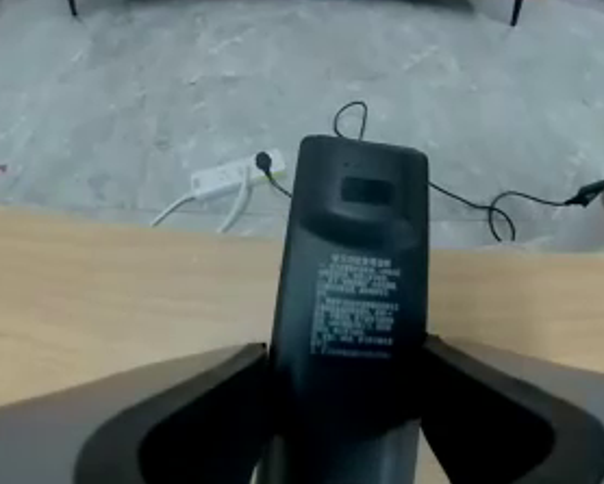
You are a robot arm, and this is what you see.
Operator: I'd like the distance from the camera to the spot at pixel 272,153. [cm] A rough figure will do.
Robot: About 71 cm.
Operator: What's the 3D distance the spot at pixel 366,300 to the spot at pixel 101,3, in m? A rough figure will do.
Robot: Somewhere around 1.53 m.
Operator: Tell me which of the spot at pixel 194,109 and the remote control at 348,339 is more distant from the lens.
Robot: The spot at pixel 194,109 is further away.
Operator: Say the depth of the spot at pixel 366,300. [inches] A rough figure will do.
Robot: Depth: 4 in.
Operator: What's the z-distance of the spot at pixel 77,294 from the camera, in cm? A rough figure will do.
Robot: I'd estimate 14 cm.
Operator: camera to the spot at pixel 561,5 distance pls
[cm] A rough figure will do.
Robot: 99 cm from the camera.
